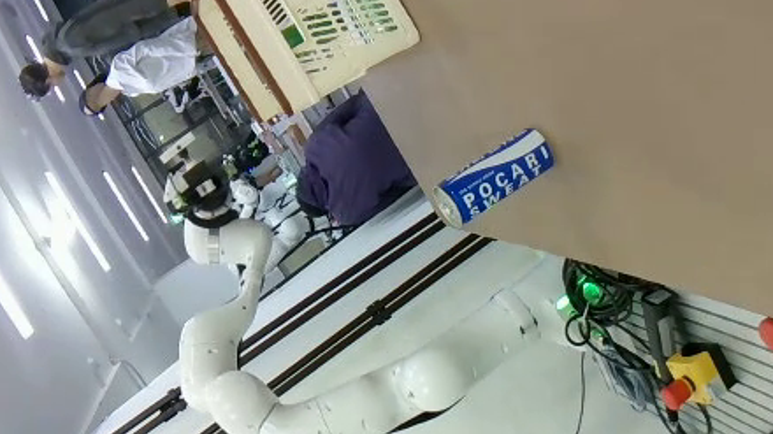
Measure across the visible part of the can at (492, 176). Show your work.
Physical span ~ 4.7 cm
Opposite edges: (481, 159), (505, 196)
Span in pixels = sqrt((505 - 481)**2 + (196 - 159)**2) = 44 px
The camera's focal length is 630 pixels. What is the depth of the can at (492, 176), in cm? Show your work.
Distance = focal length * physical span / span in pixels = 630 * 4.7 / 44 = 67.3 cm
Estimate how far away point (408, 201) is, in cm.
232.8
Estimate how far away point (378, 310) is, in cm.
175.7
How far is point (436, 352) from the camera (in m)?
1.069
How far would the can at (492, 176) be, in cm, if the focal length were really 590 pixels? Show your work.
Distance = focal length * physical span / span in pixels = 590 * 4.7 / 44 = 63.0 cm
